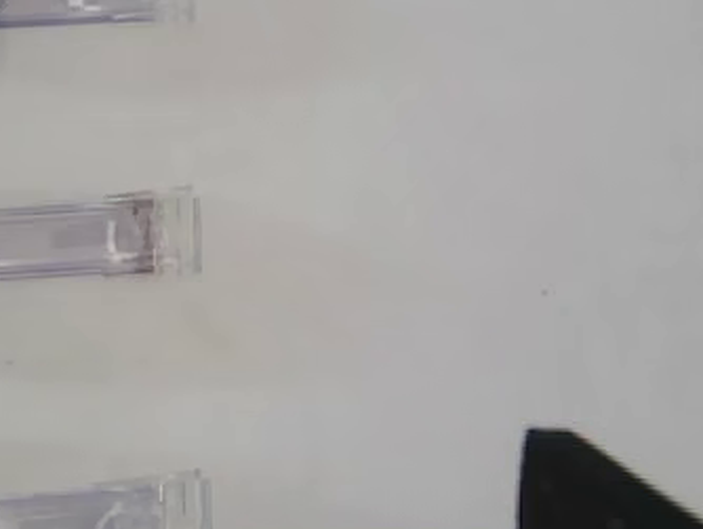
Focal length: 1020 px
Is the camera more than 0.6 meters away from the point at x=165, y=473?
No.
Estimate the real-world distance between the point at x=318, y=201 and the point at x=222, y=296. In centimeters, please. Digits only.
6.1
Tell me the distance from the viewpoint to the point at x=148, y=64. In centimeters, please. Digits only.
46.0
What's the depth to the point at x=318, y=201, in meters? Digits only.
0.416
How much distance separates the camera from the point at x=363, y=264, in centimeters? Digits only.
39.8
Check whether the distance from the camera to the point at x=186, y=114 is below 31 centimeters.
No.
